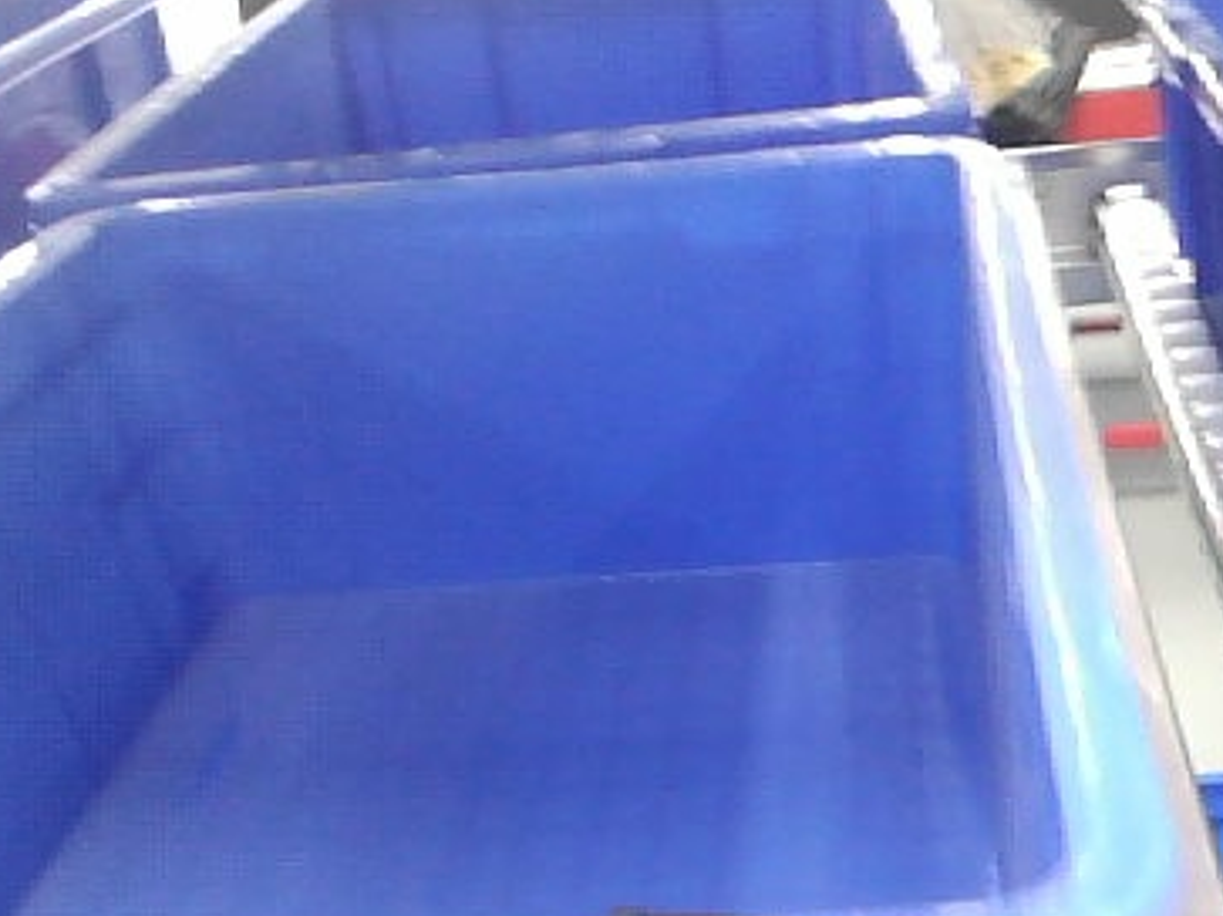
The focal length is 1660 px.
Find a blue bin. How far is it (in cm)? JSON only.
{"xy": [736, 45], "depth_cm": 98.2}
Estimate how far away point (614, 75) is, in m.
0.99
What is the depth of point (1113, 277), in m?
0.96
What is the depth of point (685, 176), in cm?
56.4
